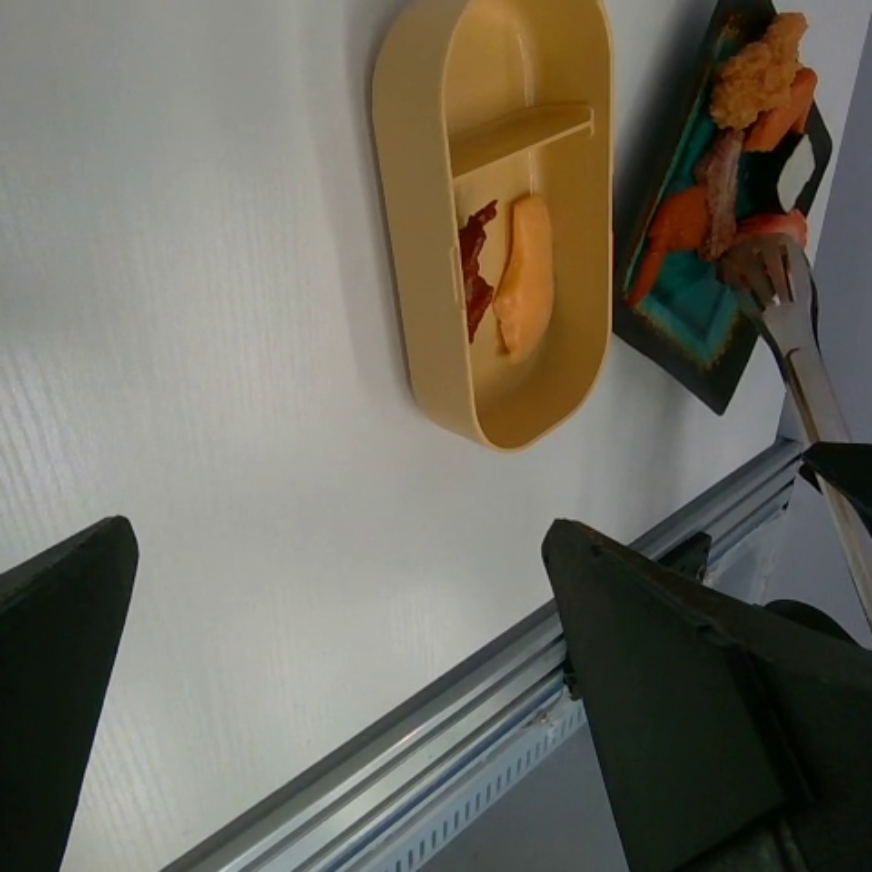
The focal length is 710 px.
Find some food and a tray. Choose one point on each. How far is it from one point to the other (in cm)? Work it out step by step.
Food: pixel (522, 307), depth ≈ 34.2 cm
Tray: pixel (489, 104), depth ≈ 30.0 cm
Gap across the image ≈ 8.3 cm
Depth gap = 34.2 − 30.0 = 4.2 cm
Distance = √(gap across the image² + depth gap²) = √(8.3² + 4.2²) = 9.3 cm
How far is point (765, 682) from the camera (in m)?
0.07
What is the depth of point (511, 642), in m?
0.47
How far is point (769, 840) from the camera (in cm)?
7.4
